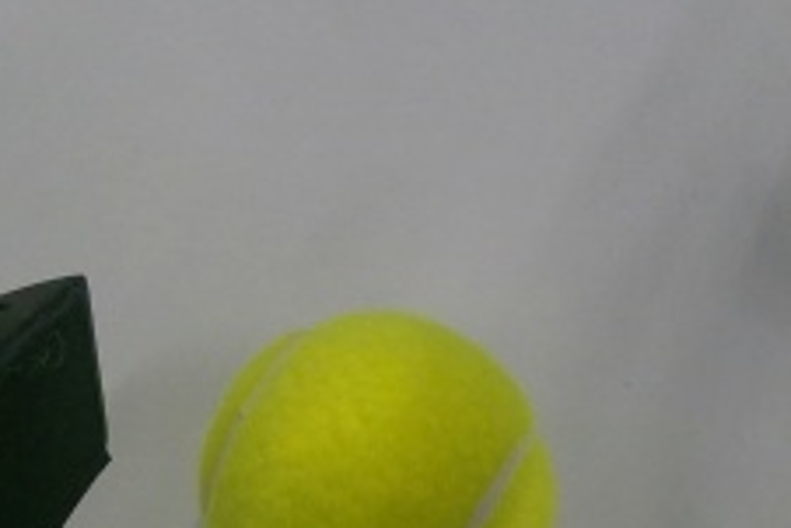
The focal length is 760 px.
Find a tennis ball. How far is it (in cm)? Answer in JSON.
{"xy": [379, 491], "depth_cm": 11.4}
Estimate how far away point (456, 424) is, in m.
0.121
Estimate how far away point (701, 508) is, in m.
0.195
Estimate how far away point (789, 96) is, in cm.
26.6
